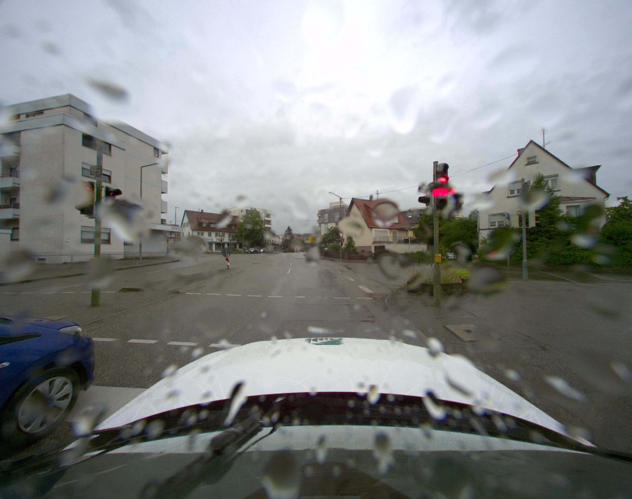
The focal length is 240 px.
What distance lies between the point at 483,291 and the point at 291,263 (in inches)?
672

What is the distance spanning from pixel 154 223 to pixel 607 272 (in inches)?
1705

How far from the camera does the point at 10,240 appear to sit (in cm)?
1282

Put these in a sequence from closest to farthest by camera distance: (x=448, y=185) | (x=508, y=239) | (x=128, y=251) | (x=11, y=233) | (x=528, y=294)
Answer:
(x=448, y=185)
(x=528, y=294)
(x=11, y=233)
(x=508, y=239)
(x=128, y=251)

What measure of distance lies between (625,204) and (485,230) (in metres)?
15.3

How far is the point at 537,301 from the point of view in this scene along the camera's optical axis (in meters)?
5.73

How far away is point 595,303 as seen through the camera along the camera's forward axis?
5.31 metres

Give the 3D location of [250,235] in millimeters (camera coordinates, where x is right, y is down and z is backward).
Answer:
(-22097, -3808, -74286)

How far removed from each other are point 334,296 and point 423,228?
30.3m

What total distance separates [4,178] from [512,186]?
47.5 metres

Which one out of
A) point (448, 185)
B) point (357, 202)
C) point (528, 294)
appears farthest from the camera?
point (357, 202)

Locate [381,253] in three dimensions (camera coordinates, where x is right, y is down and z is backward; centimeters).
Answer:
(728, 65, -2814)

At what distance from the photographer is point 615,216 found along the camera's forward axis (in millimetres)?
24290

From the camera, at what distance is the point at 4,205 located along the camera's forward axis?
72.1 feet

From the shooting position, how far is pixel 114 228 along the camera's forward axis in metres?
24.3

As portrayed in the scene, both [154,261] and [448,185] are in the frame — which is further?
[154,261]

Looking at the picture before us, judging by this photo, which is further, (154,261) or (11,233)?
(154,261)

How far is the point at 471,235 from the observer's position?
1106 inches

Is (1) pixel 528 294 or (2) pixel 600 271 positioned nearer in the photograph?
(1) pixel 528 294

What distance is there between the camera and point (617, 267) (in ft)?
52.7

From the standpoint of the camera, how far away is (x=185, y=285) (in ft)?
28.2

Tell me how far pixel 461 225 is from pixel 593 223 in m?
11.9

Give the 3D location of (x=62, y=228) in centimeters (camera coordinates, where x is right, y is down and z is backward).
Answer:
(-2205, -165, -2022)
